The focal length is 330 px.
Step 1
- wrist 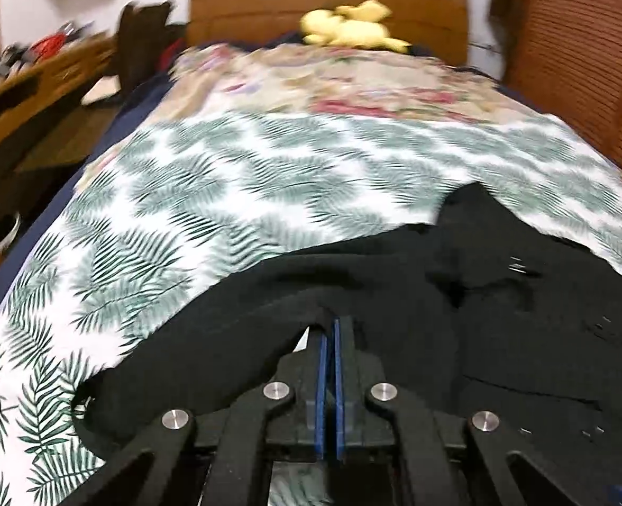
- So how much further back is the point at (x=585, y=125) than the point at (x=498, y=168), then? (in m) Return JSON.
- {"estimate_m": 0.230}
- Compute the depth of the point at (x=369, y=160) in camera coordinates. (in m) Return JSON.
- {"estimate_m": 0.556}
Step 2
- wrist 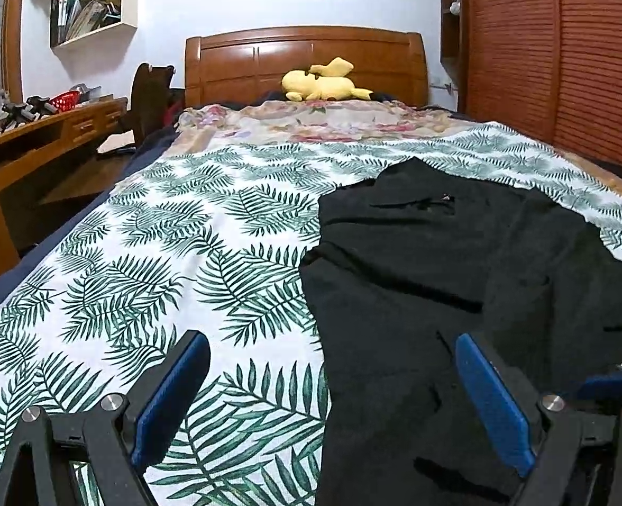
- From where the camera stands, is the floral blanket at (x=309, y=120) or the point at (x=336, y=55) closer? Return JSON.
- {"estimate": "floral blanket at (x=309, y=120)"}
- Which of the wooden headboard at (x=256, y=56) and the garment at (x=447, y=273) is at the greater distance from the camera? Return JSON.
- {"estimate": "wooden headboard"}
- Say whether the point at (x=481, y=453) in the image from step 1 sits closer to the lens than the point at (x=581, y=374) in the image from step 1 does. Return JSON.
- {"estimate": true}
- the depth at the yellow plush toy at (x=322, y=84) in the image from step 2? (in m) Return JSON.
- {"estimate_m": 1.530}
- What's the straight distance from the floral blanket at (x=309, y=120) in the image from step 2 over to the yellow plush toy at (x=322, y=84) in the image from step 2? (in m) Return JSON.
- {"estimate_m": 0.325}
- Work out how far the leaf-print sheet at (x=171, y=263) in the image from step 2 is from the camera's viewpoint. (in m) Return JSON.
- {"estimate_m": 0.385}
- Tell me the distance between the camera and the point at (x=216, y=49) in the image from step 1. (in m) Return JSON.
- {"estimate_m": 1.125}
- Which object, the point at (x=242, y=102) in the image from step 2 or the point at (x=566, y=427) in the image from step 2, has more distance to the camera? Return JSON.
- {"estimate": "point at (x=242, y=102) in the image from step 2"}
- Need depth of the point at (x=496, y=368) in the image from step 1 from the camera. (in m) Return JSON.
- {"estimate_m": 0.257}
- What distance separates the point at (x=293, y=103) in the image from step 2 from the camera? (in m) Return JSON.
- {"estimate_m": 1.477}
